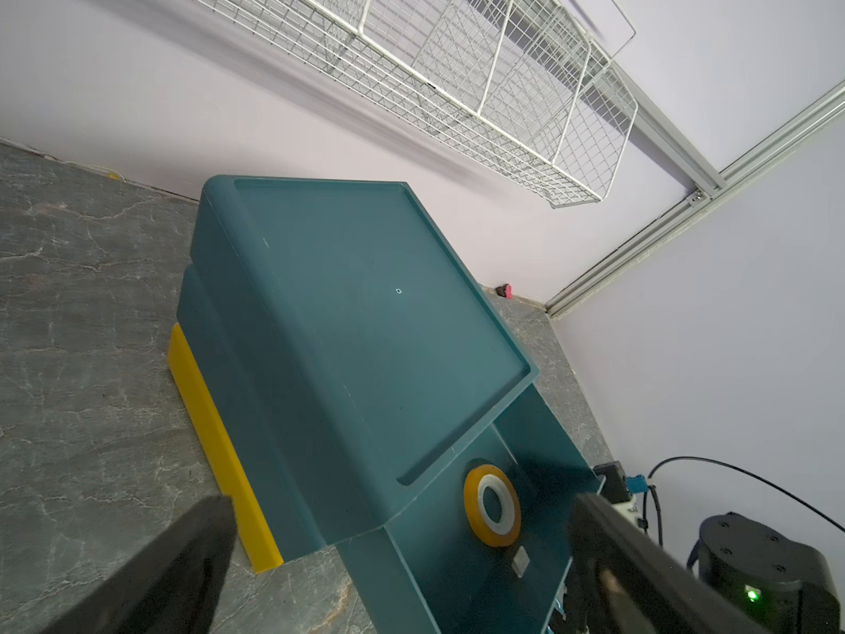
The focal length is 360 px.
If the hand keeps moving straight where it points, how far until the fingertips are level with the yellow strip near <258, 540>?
4.4 in
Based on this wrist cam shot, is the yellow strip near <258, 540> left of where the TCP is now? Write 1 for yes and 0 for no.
1
